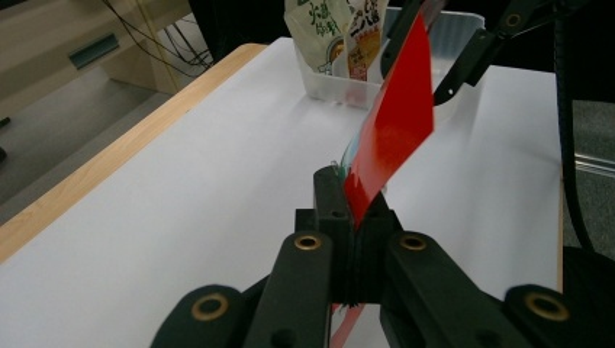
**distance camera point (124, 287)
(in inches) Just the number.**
11.9

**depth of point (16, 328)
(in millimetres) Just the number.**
285

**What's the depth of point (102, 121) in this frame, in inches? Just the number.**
62.4

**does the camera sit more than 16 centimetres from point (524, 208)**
yes

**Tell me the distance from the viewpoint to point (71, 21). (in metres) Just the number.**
1.189

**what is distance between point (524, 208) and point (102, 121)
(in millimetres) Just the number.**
1817

